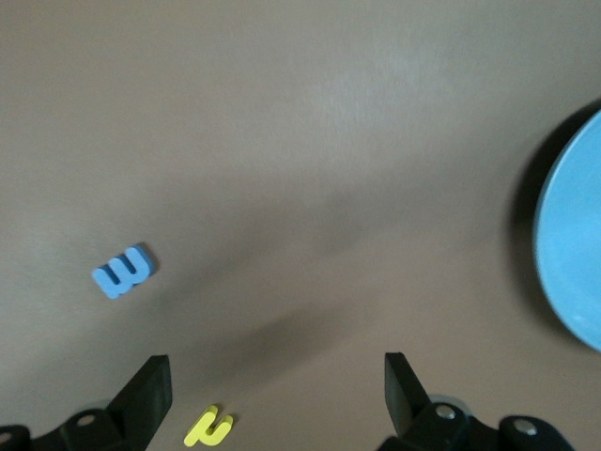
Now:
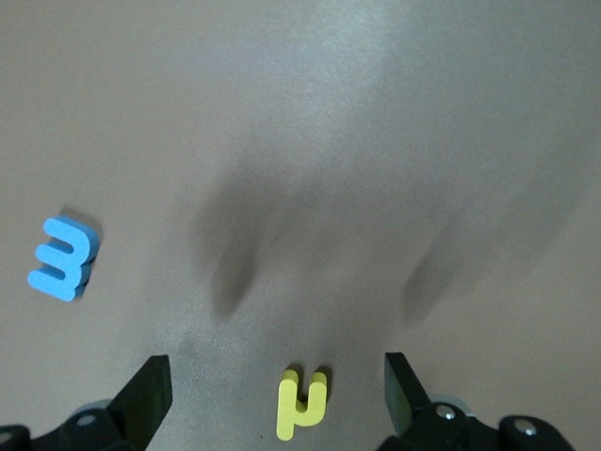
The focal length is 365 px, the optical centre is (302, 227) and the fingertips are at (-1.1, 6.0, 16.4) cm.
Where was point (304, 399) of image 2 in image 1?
[213, 427]
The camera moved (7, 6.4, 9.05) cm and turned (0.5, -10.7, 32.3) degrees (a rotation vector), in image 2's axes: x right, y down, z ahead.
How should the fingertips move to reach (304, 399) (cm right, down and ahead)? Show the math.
In image 1: (213, 427)
Lens distortion: small
Without the rotation = (213, 427) rotated by (-0.5, 10.7, -32.3) degrees = (400, 429)
Shift in x = 400 - 304 = 96 px
Pixels from centre = 400 - 302 = 98 px
Depth = (focal length × move right - pixels from centre × move ahead) / shift = (365 × 7 - 98 × 9.05) / 96 = (2555 - 886.9) / 96 = 1668.1 / 96 = 17.4 cm
Right of the camera = (x - centre x) × depth / focal length = (304 - 302) × 17.4 / 365 = 0.1 cm
Down from the camera = (y - centre y) × depth / focal length = (399 - 227) × 17.4 / 365 = 8.2 cm
From the fingertips = (right, down, depth) - fingertips = (0.1, 8.2, 17.4) - (-1.1, 6.0, 16.4) = (1.2, 2.2, 1.0) cm
Between the fingers? no
